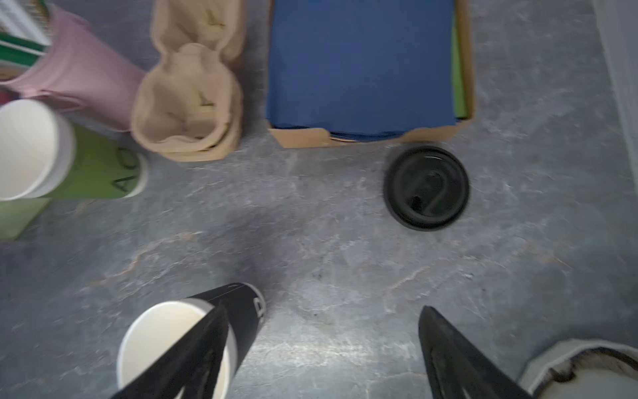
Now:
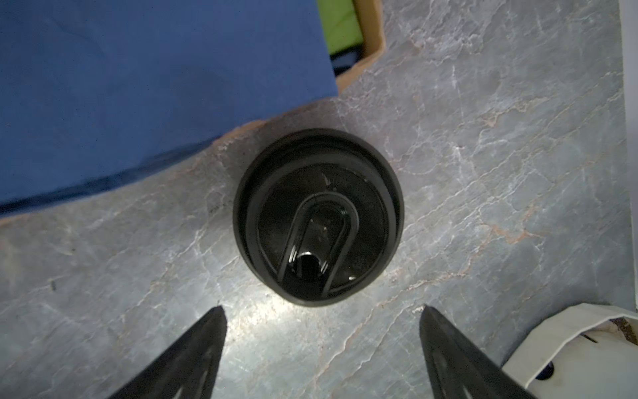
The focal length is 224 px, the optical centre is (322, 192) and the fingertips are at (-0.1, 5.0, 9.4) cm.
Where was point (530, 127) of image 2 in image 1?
[560, 190]
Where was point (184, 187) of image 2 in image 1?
[365, 157]
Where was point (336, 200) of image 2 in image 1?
[439, 174]
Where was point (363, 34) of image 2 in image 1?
[466, 113]
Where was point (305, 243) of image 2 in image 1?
[418, 191]
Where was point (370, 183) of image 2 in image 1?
[458, 172]
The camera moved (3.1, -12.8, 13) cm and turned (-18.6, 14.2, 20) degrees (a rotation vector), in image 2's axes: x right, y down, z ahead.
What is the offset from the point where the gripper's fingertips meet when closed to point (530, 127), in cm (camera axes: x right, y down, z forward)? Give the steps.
Same point in image 1: (560, 190)
Lens distortion: small
Without the rotation = (560, 190) rotated by (18.6, -14.2, -20) degrees = (458, 56)
Disparity in x = 458 - 530 = -72 px
Pixels from centre = 458 - 322 = 136 px
Depth = (focal length * move right - pixels from centre * move ahead) / disparity = (224 * 3.1 - 136 * 13) / (-72) = (694.4 - 1768) / (-72) = -1073.6 / (-72) = 14.9 cm
Right of the camera: about 13.8 cm
Down from the camera: about -4.1 cm
From the fingertips = (right, down, depth) - fingertips = (13.8, -4.1, 14.9) - (-0.1, 5.0, 9.4) = (13.9, -9.1, 5.5) cm
Would closing now pinch that exact spot? no
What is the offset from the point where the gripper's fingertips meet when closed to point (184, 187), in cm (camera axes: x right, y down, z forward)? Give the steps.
Same point in image 1: (365, 157)
Lens distortion: small
Without the rotation = (365, 157) rotated by (18.6, -14.2, -20) degrees = (282, 73)
Disparity in y = 73 - 187 = -114 px
Pixels from centre = 73 - 192 = -119 px
Depth = (focal length * move down - pixels from centre * move ahead) / disparity = (224 * (-12.8) - (-119) * 13) / (-114) = (-2867.2 - (-1547)) / (-114) = -1320.2 / (-114) = 11.6 cm
Right of the camera = (x - centre x) * depth / focal length = (184 - 322) * 11.6 / 224 = -7.1 cm
Down from the camera = (y - centre y) * depth / focal length = (187 - 192) * 11.6 / 224 = -0.3 cm
From the fingertips = (right, down, depth) - fingertips = (-7.1, -0.3, 11.6) - (-0.1, 5.0, 9.4) = (-7.0, -5.3, 2.2) cm
Would closing now pinch that exact spot? no
